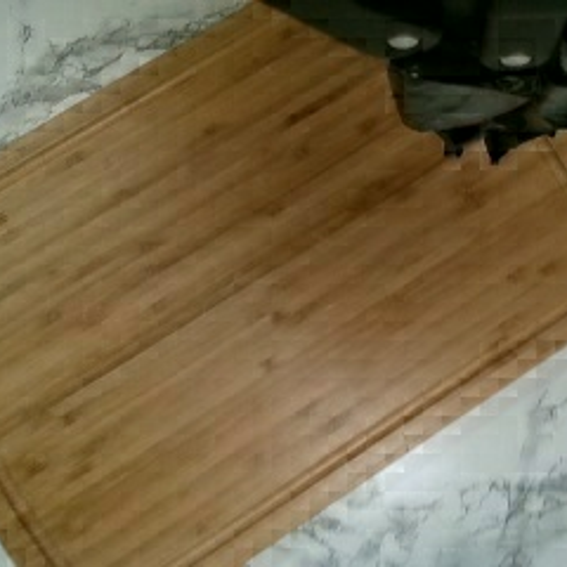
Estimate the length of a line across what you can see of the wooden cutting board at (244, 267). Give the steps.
Actual size ≈ 29.4 cm
Edge pixels: (130, 76), (369, 475)
Apparent size = √((369 - 130)² + (475 - 76)²) = 465 px
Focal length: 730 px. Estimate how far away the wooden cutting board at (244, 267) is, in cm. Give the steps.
Distance from the camera = focal length × actual size / apparent size = 730 × 29.4 / 465 = 46.2 cm
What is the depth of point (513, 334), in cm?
44.3
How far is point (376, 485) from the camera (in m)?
0.443
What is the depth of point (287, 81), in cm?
47.1
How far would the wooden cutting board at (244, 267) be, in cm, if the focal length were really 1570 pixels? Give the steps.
Distance from the camera = focal length × actual size / apparent size = 1570 × 29.4 / 465 = 99.3 cm
